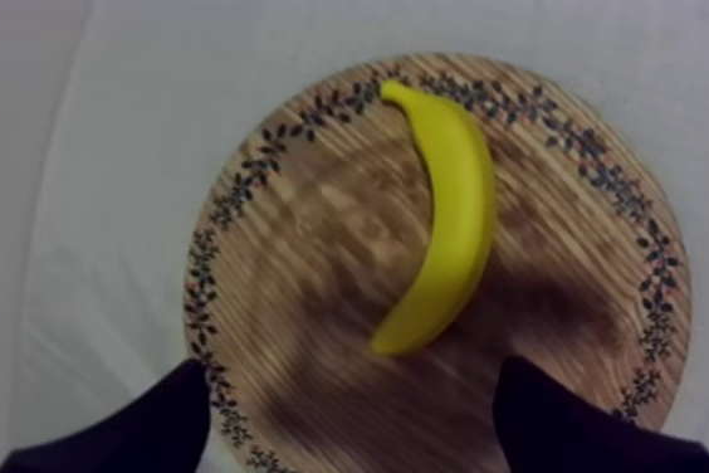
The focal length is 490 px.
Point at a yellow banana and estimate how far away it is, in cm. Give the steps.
Position in the image: (449, 135)
Edges: (431, 341), (440, 98)
Apparent size = sqrt((440 - 431)^2 + (341 - 98)^2) = 243 px
True size ≈ 14.6 cm
Depth = focal length * true size / apparent size = 490 * 14.6 / 243 = 29.4 cm
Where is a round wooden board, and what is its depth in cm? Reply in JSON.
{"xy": [308, 250], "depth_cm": 32.5}
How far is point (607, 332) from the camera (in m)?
0.255
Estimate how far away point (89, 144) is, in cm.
40.1
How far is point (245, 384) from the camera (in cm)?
34.0
